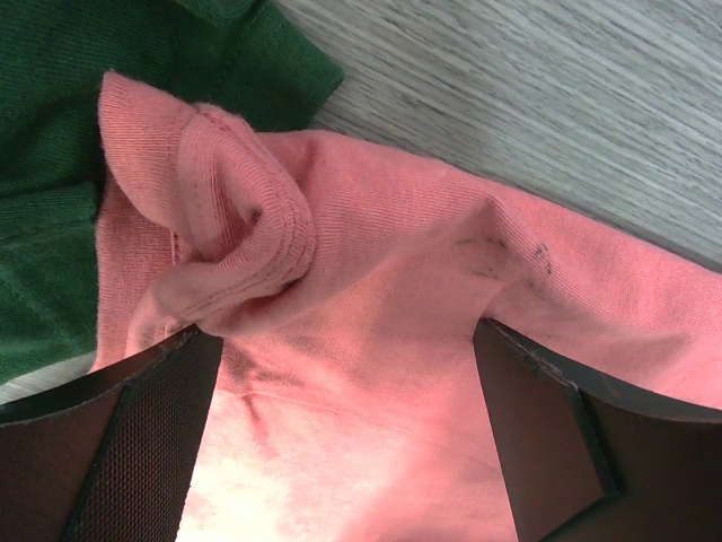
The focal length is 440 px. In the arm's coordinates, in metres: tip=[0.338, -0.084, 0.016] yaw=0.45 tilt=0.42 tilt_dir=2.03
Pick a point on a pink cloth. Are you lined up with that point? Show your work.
Pink cloth: at (346, 262)
Where the gripper would land: (352, 327)
Offset right in the image ≈ -0.001 m
Offset up in the image ≈ 0.037 m
Image right, in the arm's axes = (cos(yaw), sin(yaw)) = (cos(0.45), sin(0.45)) = (0.900, 0.435)
Image up, in the arm's axes = (-sin(yaw), cos(yaw)) = (-0.435, 0.900)
Move = offset right * image right + offset up * image up = -0.001 * (0.900, 0.435) + 0.037 * (-0.435, 0.900) = (-0.017, 0.033) m
Target = tip + move = (0.338, -0.084) + (-0.017, 0.033) = (0.321, -0.051) m
Distance to move = sqrt((-0.017)^2 + 0.033^2) = 0.037 m
Lined up (within 0.02 m)? 0.037 >= 0.02, so no
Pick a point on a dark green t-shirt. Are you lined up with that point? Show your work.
Dark green t-shirt: at (234, 55)
Where the gripper would land: (352, 327)
Offset right in the image ≈ -0.027 m
Offset up in the image ≈ 0.083 m
Image right, in the arm's axes = (cos(yaw), sin(yaw)) = (cos(0.45), sin(0.45)) = (0.900, 0.435)
Image up, in the arm's axes = (-sin(yaw), cos(yaw)) = (-0.435, 0.900)
Move = offset right * image right + offset up * image up = -0.027 * (0.900, 0.435) + 0.083 * (-0.435, 0.900) = (-0.060, 0.063) m
Target = tip + move = (0.338, -0.084) + (-0.060, 0.063) = (0.278, -0.021) m
Distance to move = sqrt((-0.060)^2 + 0.063^2) = 0.087 m
Lined up (within 0.02 m)? 0.087 >= 0.02, so no
